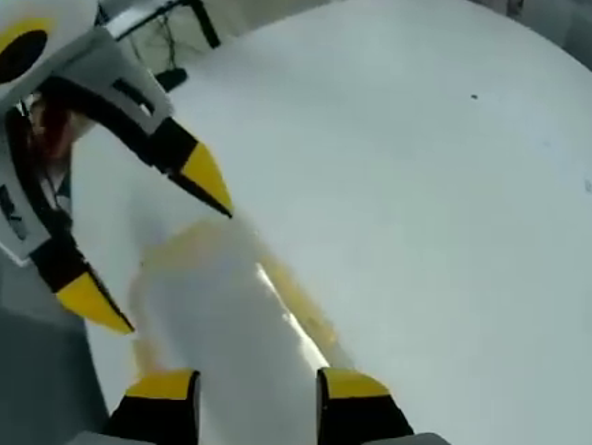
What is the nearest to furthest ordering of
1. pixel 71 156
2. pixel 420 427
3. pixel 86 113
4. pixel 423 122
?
pixel 86 113 < pixel 420 427 < pixel 423 122 < pixel 71 156

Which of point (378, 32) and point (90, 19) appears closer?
point (90, 19)

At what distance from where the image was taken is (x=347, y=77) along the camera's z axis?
1.301 feet

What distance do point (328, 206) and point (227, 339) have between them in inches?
6.05

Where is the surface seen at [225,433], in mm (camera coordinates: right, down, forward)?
(-50, 169, 182)

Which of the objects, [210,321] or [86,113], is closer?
[86,113]

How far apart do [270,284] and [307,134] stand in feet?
0.617

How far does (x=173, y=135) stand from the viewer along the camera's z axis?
0.440ft

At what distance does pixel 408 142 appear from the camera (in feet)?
1.008

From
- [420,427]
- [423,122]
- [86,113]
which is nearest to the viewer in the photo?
[86,113]

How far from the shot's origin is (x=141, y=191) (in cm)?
34.2

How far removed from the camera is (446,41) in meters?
0.437

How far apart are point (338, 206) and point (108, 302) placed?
216 mm

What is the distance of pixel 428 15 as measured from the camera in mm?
522

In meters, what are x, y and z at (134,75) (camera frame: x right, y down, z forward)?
(-0.075, -0.073, 0.111)

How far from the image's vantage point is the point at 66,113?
0.383 ft

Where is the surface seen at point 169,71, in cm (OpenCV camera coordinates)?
(-23.8, -30.4, 47.7)

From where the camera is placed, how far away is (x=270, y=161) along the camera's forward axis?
324mm

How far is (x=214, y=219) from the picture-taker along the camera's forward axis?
29.5cm

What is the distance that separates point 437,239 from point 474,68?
360 millimetres

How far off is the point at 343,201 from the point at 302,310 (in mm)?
112

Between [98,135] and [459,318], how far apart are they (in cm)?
63.9
